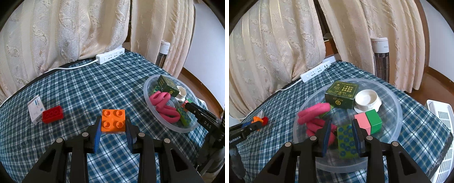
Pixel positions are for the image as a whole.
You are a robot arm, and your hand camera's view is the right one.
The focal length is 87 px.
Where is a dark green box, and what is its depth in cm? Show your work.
Location: (341, 92)
Edge pixels: (325, 91), (354, 97)
Apparent size = √((354 − 325)² + (97 − 91)²) = 30 px
Physical size ≈ 6.6 cm
Depth = focal length × physical size / apparent size = 87 × 6.6 / 30 = 19.1 cm
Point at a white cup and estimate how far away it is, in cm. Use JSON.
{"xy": [367, 100], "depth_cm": 19.2}
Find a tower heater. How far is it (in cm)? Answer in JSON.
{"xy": [381, 56], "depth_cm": 46.4}
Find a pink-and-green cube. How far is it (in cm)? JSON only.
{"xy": [369, 121], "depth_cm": 13.0}
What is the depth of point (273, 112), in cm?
30.0
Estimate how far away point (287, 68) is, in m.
0.40
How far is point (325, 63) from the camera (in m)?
0.45
